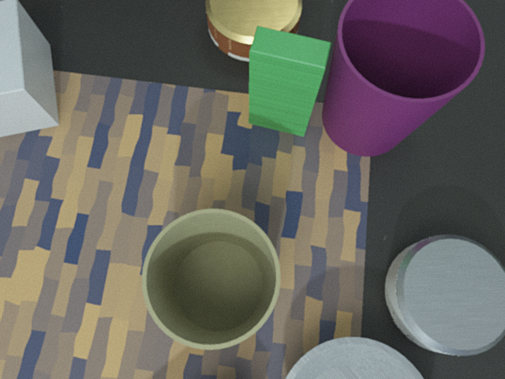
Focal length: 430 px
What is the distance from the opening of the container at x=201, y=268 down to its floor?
75 millimetres

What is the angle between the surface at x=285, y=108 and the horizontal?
90°

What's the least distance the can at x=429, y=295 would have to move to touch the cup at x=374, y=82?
78 millimetres

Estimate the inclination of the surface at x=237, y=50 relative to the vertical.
0°

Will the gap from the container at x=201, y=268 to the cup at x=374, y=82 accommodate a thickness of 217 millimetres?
no

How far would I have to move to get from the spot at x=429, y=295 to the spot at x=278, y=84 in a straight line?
184 millimetres

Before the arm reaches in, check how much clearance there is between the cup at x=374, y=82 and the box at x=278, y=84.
3 millimetres

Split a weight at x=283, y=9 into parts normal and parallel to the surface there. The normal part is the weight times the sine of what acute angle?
90°

